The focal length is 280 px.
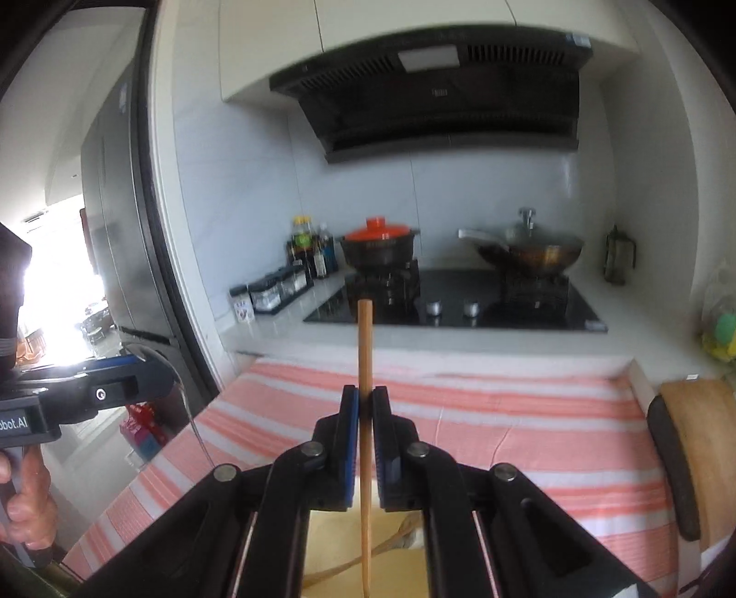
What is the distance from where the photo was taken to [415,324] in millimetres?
637

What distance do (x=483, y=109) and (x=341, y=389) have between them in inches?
33.82

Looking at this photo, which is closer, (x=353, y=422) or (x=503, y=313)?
(x=353, y=422)

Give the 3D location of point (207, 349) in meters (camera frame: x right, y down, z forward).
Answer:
(-0.447, 0.090, 0.723)

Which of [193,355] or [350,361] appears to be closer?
[350,361]

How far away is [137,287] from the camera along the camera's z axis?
2.568 feet

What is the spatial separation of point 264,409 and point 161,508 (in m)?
0.292

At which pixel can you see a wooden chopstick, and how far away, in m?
(366, 350), 0.137 m

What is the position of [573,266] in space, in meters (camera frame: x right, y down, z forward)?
(0.783, -0.192, 0.829)

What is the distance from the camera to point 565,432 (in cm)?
33.8

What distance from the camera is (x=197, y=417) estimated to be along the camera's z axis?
0.503 metres

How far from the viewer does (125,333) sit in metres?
1.058

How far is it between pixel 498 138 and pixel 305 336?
2.707 ft

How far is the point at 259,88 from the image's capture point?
24.71 inches

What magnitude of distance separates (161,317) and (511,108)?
1.287 m

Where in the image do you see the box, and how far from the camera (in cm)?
(336,548), 24.9 cm

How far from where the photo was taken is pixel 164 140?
48.8 cm

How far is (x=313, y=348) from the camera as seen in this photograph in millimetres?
629

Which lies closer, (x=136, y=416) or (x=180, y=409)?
(x=180, y=409)
